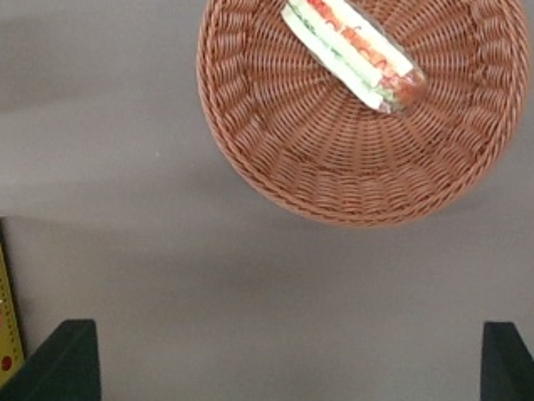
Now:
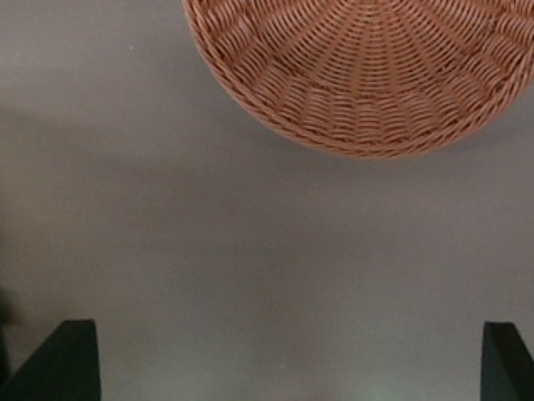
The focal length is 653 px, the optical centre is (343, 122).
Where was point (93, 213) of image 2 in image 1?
[130, 310]
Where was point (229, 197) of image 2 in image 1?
[254, 279]
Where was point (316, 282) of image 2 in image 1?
[341, 352]
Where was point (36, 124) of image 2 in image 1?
[74, 232]
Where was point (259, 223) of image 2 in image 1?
[283, 302]
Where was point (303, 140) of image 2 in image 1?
[317, 217]
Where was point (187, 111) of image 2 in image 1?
[210, 205]
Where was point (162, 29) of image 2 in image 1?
[183, 134]
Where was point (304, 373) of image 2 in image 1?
out of view
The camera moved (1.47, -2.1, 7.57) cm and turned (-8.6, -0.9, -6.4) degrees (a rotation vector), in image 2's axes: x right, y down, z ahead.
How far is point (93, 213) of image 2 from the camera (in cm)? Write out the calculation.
Same point in image 1: (130, 310)
Lens distortion: small
Corrected for the turn = (130, 310) rotated by (8.6, 0.9, 6.4) degrees = (134, 184)
Parallax in x = 134 - 93 = 41 px
Pixels from centre = 134 - 343 = -209 px
Depth = (focal length × move right - pixels from centre × move ahead) / parallax = (653 × 1.47 - (-209) × 7.57) / 41 = (959.91 - (-1582.13)) / 41 = 2542.04 / 41 = 62.0 cm
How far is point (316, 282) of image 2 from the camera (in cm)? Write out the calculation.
Same point in image 1: (341, 352)
Lens distortion: small
Corrected for the turn = (341, 352) rotated by (8.6, 0.9, 6.4) degrees = (332, 246)
Parallax in y = 246 - 282 = -36 px
Pixels from centre = 246 - 122 = 124 px
Depth = (focal length × move down - pixels from centre × move ahead) / parallax = (653 × (-2.1) - 124 × 7.57) / (-36) = (-1371.3 - 938.68) / (-36) = -2309.98 / (-36) = 64.2 cm
